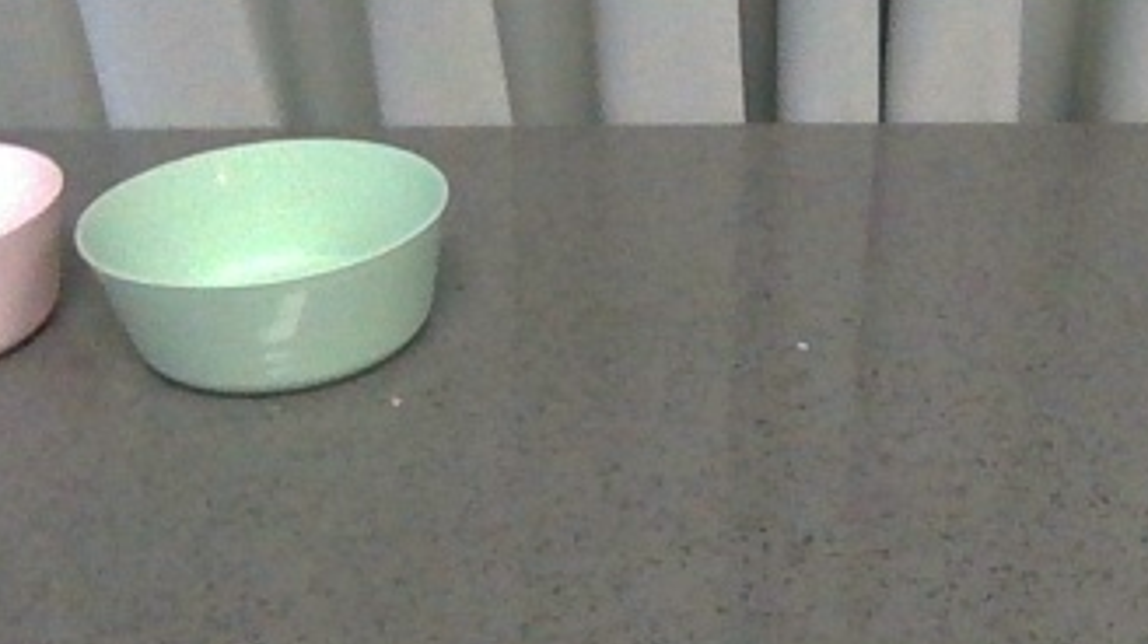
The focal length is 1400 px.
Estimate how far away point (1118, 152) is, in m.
0.617
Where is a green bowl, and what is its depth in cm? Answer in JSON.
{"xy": [285, 232], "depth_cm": 51.6}
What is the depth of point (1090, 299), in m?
0.497
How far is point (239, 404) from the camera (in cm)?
43.8
